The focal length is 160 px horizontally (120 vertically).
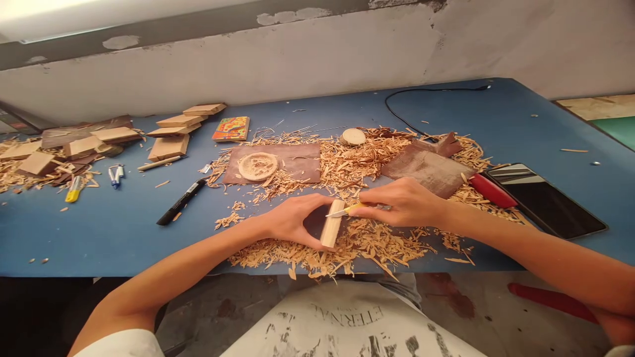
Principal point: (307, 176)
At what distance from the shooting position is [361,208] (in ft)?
0.723

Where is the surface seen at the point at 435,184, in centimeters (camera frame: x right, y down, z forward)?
(24.5, 2.0, 30.1)

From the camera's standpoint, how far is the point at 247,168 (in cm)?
36.4

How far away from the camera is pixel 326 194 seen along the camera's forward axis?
12.62 inches

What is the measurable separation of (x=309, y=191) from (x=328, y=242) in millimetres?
150

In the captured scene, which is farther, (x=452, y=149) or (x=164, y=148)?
(x=164, y=148)

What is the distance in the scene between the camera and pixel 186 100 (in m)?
0.491

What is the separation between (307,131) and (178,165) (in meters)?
0.360

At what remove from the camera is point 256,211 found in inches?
12.55

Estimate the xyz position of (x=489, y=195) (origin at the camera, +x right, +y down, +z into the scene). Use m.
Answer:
(0.312, 0.044, 0.270)

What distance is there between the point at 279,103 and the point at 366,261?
0.585 meters

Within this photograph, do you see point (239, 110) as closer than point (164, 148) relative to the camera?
No

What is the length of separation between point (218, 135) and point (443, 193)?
54.8cm

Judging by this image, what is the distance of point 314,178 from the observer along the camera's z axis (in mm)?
336

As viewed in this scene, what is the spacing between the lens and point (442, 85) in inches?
18.07

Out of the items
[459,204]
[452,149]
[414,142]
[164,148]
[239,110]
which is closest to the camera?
[459,204]

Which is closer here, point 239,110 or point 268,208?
point 268,208

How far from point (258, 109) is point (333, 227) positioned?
1.668 feet

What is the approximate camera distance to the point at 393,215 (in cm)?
20.7

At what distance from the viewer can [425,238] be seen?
26.2cm

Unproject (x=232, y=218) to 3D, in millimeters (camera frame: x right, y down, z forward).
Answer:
(-152, 111, 316)

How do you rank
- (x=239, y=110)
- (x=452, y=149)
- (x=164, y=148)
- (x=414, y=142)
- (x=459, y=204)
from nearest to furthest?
1. (x=459, y=204)
2. (x=452, y=149)
3. (x=414, y=142)
4. (x=164, y=148)
5. (x=239, y=110)

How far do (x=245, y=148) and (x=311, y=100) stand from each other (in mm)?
299
